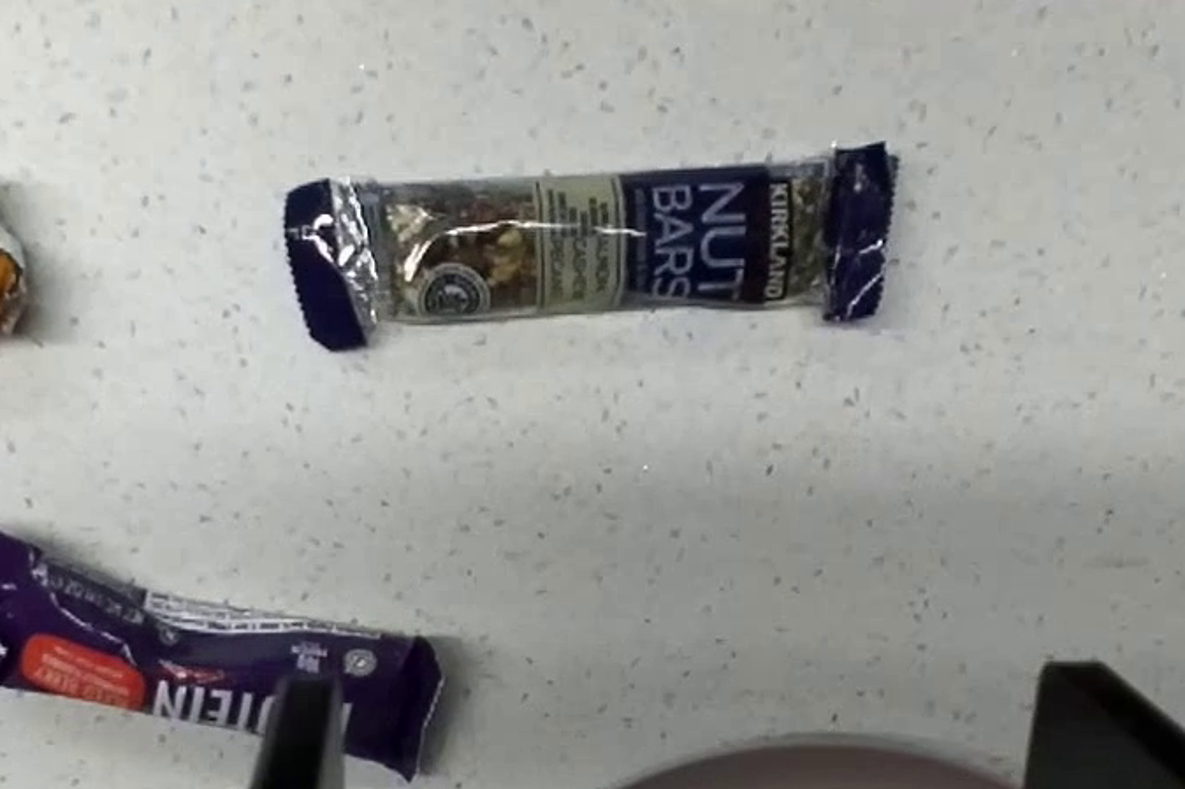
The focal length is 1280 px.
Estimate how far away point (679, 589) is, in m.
0.391
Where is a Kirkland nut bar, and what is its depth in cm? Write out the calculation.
Location: (751, 236)
Edges: (291, 268), (887, 231)
Span in the image = sqrt((887 - 291)**2 + (268 - 231)**2) = 597 px
Physical span ~ 16.1 cm
Distance = focal length * physical span / span in the image = 1280 * 16.1 / 597 = 34.5 cm
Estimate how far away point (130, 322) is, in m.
0.362
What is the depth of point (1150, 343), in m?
0.371
